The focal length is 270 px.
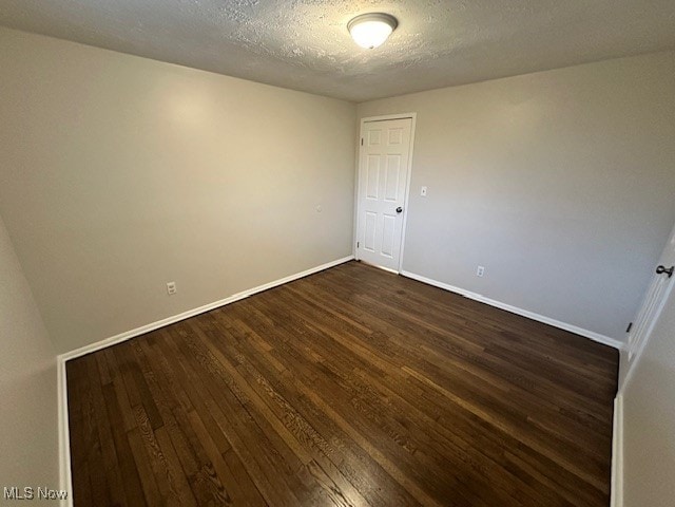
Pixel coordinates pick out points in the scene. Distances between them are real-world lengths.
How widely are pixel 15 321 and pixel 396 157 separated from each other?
3.61 m

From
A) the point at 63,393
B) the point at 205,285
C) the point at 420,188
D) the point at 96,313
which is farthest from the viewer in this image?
the point at 420,188

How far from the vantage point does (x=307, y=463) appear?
143 cm

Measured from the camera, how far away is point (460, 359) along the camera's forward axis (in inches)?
86.8

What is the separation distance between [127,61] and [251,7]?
132 cm

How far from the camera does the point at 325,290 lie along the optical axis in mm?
3352

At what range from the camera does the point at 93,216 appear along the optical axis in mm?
2072

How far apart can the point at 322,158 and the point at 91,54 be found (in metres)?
2.27

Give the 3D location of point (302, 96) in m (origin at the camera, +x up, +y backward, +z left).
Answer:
(1.83, -3.16, 0.41)

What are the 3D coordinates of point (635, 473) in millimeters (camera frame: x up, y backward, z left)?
(-952, -1168, -1290)

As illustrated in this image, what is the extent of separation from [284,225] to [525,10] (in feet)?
8.98

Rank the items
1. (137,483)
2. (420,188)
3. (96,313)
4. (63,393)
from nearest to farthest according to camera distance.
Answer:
(137,483), (63,393), (96,313), (420,188)

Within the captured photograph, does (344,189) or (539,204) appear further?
(344,189)

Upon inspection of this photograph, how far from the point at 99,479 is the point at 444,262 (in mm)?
3397

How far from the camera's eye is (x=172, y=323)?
262cm

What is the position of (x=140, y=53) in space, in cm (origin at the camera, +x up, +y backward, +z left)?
(148, -200, 146)

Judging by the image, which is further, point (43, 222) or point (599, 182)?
point (599, 182)

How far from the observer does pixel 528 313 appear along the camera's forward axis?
281 centimetres

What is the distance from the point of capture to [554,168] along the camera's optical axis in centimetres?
241

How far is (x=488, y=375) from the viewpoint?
2.04 meters

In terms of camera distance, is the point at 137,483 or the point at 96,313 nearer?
the point at 137,483

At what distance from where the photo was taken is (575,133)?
2.26 meters

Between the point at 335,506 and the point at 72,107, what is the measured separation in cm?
291
